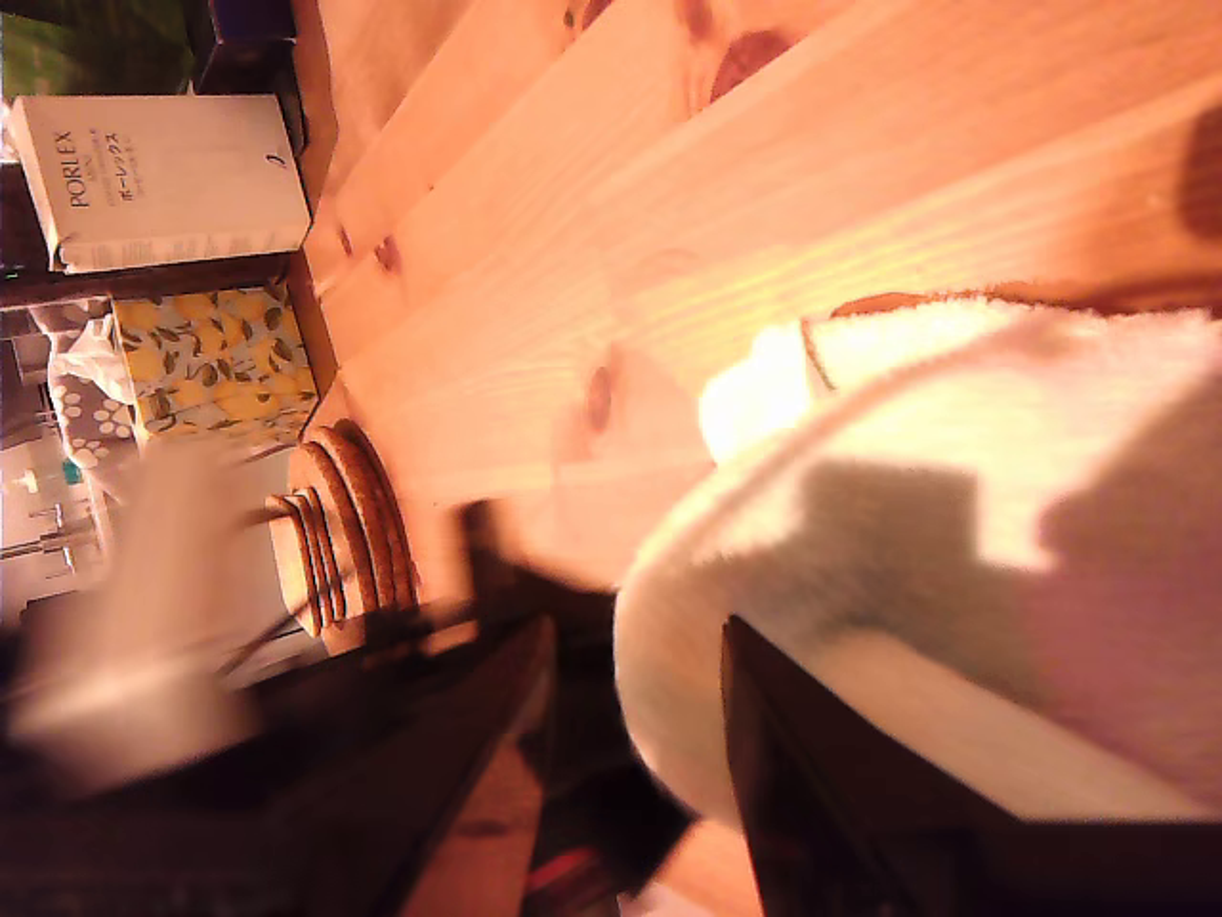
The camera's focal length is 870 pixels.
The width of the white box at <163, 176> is 108 mm.
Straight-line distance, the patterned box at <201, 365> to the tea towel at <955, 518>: 610 mm.
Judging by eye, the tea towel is 196 mm from the camera.
